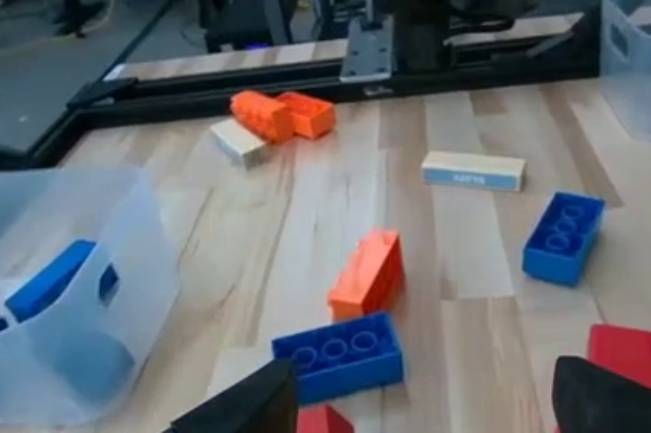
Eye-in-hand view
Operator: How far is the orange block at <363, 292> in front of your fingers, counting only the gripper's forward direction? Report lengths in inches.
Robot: 7.2 inches
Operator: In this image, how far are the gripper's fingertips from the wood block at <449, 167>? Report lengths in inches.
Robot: 13.2 inches
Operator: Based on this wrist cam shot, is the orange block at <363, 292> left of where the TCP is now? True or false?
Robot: True
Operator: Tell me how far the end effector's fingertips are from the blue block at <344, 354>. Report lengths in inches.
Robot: 6.9 inches
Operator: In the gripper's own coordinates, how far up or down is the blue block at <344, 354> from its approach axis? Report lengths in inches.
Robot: 2.8 inches down
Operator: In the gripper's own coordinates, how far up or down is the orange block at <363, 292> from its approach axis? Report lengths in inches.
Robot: 1.9 inches down
